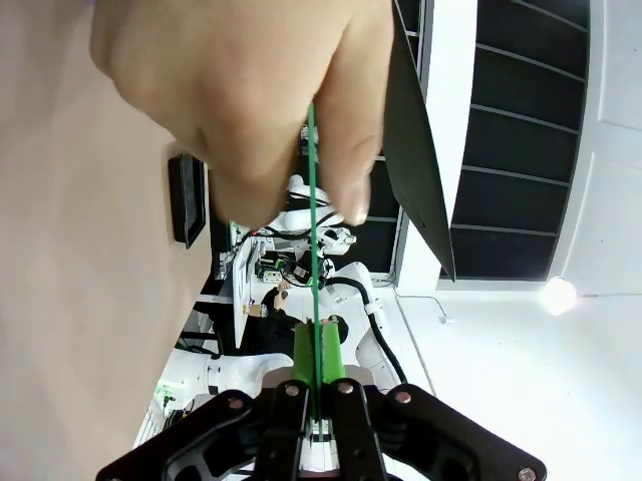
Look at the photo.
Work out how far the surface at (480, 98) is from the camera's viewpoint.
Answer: 14.5 ft, roughly.
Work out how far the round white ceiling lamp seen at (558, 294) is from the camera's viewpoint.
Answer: 8.9 ft, roughly.
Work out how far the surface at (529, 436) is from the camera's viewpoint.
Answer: 9.6 ft, roughly.
